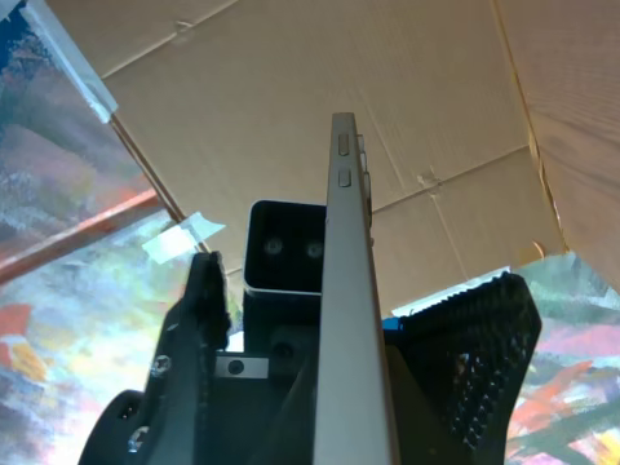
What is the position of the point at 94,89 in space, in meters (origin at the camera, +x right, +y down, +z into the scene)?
(-0.332, -0.221, 0.669)

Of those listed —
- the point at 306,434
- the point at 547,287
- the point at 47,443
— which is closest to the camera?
the point at 306,434

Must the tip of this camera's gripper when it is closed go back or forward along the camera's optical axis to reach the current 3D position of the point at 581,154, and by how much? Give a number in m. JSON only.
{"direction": "forward", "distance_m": 0.389}

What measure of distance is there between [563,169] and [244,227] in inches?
20.15

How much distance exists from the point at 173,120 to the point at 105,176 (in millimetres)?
162

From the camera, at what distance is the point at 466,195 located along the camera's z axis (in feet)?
2.26

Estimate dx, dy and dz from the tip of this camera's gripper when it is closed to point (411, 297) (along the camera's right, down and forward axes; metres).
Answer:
(0.186, 0.089, 0.689)

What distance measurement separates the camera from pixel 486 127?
0.64 meters

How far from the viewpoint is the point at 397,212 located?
2.341 feet

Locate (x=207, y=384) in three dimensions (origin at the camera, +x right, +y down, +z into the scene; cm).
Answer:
(-3.4, 5.1, 14.5)

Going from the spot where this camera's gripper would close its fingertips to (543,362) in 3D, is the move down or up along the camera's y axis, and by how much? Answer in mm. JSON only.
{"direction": "down", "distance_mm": 230}

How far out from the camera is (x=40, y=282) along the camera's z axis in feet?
2.75

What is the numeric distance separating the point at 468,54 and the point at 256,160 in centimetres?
36.3

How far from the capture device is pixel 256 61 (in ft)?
2.07

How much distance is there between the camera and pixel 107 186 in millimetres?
738

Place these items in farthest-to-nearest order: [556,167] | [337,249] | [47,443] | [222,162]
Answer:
[47,443] > [222,162] > [556,167] > [337,249]

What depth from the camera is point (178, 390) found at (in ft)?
0.47

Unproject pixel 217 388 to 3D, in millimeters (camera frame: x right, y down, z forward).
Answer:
(-31, 53, 147)

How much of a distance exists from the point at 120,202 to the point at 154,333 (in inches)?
11.14

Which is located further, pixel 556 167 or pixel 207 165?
pixel 207 165

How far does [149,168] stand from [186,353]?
629mm

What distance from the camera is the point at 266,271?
182 millimetres

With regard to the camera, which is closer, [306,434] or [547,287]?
[306,434]

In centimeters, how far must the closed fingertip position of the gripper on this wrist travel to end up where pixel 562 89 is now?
51.0

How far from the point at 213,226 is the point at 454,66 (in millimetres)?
473

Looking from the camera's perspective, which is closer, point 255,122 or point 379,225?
point 255,122

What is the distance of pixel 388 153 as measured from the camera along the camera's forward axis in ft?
2.20
